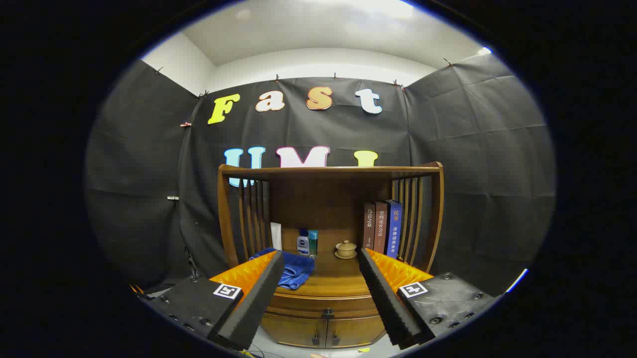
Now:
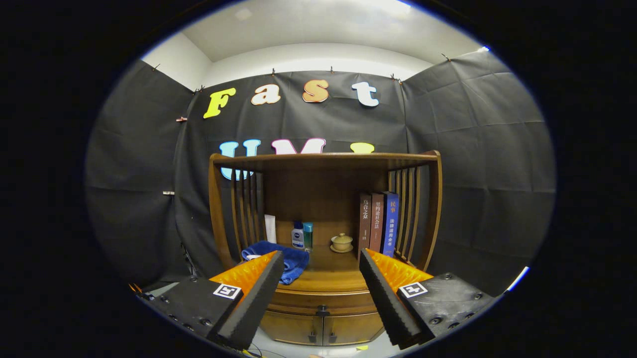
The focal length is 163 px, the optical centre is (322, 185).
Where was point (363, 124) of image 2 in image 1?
[366, 131]
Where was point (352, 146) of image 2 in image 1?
[356, 154]
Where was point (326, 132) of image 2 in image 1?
[330, 140]
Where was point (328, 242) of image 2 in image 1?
[332, 249]
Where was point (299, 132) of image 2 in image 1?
[304, 140]
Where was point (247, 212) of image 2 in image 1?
[254, 219]
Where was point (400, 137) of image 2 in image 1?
[403, 145]
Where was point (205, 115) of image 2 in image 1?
[209, 121]
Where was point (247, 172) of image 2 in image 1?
[253, 181]
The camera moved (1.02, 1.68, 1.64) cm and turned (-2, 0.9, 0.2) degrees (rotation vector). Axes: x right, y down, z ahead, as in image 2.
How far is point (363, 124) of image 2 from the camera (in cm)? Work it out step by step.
In image 1: (366, 131)
Lens distortion: too large to triangulate
Depth by eye ≈ 109.4 cm
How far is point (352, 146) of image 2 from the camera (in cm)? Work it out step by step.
In image 1: (356, 154)
Lens distortion: too large to triangulate
Depth by eye ≈ 107.6 cm
